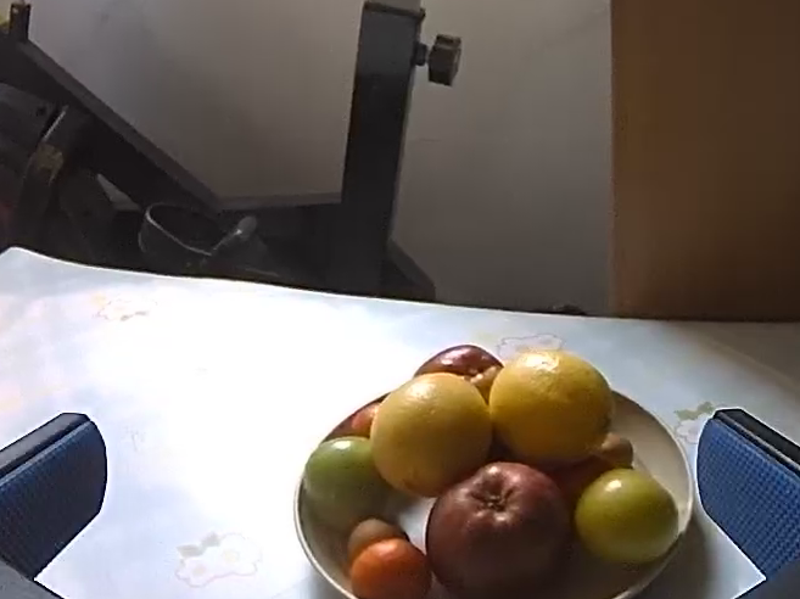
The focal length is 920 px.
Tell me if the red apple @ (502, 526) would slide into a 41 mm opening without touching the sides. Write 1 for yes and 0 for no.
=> 0
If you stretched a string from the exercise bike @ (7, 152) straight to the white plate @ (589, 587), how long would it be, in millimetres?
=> 950 mm
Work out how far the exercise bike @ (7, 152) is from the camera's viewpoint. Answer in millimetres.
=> 1088 mm
